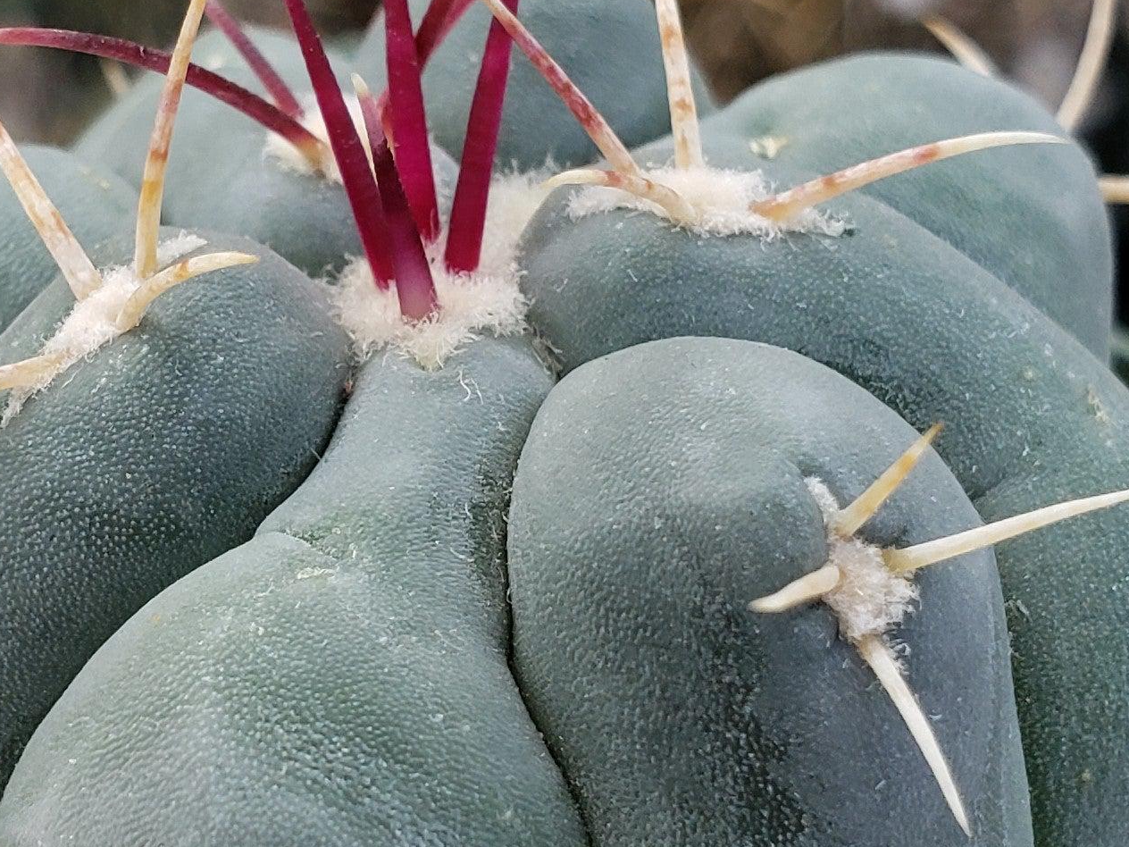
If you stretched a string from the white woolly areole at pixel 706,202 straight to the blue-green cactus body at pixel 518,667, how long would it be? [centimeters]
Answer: 2.3
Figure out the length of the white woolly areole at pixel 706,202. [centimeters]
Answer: 1.2
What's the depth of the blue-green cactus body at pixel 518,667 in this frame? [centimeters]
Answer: 11.7
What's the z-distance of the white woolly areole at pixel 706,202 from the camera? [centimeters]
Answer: 12.6
